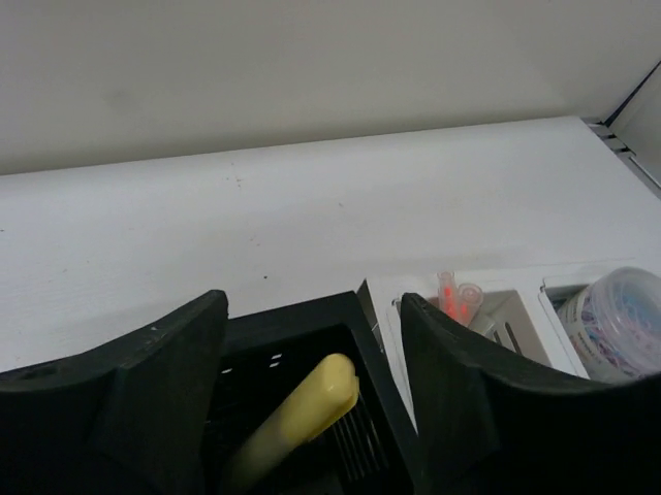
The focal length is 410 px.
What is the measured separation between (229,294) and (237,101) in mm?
182

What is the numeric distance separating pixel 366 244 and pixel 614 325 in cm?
21.5

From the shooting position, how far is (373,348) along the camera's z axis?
0.184 m

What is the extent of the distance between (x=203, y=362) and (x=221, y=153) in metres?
0.323

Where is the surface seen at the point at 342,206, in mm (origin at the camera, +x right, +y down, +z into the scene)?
(16, -47, 402)

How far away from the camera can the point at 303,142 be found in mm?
450

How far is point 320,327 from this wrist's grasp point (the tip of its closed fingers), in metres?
0.038

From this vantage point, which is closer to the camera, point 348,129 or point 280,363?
point 280,363

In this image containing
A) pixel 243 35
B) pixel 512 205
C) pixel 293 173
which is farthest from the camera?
pixel 512 205

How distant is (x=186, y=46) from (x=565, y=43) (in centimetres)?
43.4

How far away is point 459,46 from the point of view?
0.418 m

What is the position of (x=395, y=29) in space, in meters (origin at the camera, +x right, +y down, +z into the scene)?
(0.064, -0.209, 0.373)

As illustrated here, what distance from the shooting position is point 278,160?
41.8cm

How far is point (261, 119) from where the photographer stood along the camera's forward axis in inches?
15.86

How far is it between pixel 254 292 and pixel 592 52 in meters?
0.520

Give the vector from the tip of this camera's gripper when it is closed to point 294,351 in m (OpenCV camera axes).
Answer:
(-0.009, 0.028, 0.039)

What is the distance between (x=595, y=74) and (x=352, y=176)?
0.398 m

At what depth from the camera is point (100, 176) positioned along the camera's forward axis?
0.362 m

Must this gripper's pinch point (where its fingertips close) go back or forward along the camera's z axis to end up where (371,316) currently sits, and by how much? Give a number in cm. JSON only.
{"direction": "forward", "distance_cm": 5.0}

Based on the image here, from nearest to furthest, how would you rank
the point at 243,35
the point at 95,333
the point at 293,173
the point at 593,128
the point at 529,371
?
1. the point at 529,371
2. the point at 95,333
3. the point at 243,35
4. the point at 293,173
5. the point at 593,128

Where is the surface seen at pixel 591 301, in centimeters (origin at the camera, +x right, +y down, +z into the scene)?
(14.1, 2.5, 21.2)

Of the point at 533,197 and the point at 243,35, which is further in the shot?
the point at 533,197

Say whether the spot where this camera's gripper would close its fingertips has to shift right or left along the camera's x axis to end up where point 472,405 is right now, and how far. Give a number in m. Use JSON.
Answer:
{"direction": "right", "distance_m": 0.033}

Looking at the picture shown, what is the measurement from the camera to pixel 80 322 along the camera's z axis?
288 millimetres

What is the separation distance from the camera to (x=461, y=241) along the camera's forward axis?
0.408 metres

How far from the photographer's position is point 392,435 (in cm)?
16.5

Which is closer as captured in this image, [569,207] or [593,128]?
[569,207]
